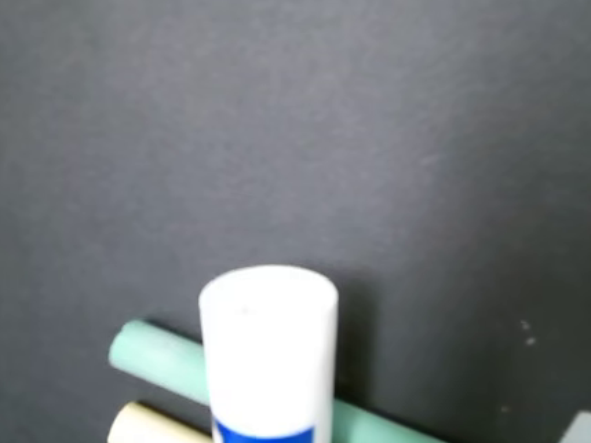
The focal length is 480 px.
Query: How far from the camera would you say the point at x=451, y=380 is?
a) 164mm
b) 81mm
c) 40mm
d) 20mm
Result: b
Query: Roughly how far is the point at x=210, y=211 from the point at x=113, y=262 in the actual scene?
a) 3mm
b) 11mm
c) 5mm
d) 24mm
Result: d
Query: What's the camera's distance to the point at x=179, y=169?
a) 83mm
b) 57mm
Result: a
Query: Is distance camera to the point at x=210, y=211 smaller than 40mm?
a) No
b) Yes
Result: a
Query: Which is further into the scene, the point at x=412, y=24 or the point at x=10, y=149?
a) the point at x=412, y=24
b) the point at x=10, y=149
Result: b
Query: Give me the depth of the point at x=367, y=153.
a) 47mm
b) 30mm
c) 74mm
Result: c
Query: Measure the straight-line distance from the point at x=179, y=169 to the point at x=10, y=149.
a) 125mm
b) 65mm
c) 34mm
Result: c
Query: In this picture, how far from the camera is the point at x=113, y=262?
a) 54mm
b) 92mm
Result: b
